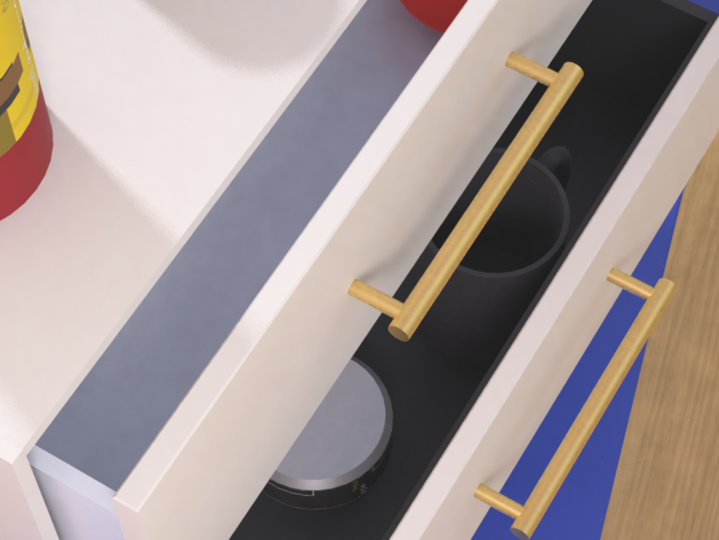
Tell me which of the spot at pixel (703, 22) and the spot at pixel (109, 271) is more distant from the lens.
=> spot at pixel (703, 22)
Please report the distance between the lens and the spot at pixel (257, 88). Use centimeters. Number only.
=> 80.6
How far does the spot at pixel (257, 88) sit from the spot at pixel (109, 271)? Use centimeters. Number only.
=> 10.7
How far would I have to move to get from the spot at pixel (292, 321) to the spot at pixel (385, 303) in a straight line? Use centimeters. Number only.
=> 6.4
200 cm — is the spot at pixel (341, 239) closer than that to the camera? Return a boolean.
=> True
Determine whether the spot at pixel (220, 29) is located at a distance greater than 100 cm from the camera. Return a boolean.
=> False
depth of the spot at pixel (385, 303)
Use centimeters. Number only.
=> 83.7
